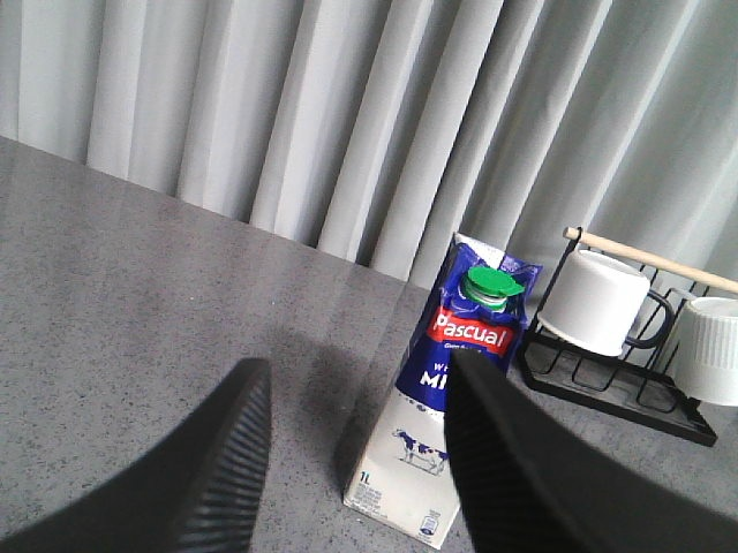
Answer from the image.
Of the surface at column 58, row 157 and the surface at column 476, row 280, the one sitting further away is the surface at column 58, row 157.
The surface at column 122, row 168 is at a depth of 84 cm.
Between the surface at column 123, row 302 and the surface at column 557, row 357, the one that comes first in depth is the surface at column 123, row 302.
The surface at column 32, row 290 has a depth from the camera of 53 cm.
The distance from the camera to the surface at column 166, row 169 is 85 cm.
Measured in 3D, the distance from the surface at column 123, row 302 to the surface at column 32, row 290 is 8 cm.
